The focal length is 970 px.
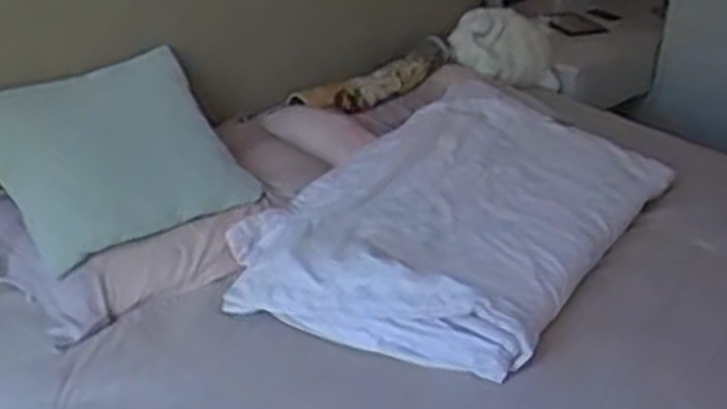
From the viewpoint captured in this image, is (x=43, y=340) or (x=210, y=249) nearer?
(x=43, y=340)

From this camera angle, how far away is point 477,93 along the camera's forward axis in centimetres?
212.8

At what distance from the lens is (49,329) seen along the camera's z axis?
1.534m

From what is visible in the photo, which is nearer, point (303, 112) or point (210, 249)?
point (210, 249)

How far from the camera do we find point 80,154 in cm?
164.9

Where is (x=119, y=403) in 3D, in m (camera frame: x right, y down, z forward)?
(-0.358, 0.292, 1.427)

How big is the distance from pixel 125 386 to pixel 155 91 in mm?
573

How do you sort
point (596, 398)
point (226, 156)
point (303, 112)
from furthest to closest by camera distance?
point (303, 112) → point (226, 156) → point (596, 398)

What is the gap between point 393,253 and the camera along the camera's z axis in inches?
64.69

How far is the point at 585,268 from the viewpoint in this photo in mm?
1705

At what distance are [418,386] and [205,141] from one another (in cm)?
66.6

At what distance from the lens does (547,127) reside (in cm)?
204.8

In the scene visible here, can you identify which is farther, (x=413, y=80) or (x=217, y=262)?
(x=413, y=80)

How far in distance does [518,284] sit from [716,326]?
12.99 inches

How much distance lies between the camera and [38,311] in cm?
156.5

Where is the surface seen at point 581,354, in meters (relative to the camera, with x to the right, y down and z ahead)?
(0.344, 0.236, 1.516)

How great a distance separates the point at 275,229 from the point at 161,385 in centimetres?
37.9

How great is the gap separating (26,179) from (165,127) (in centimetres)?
27.2

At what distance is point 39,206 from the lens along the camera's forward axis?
1612mm

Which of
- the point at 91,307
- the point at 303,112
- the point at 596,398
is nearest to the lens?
the point at 596,398

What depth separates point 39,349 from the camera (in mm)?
1500

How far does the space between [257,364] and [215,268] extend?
26.3 cm

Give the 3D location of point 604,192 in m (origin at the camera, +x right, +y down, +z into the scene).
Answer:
(0.464, -0.024, 1.852)
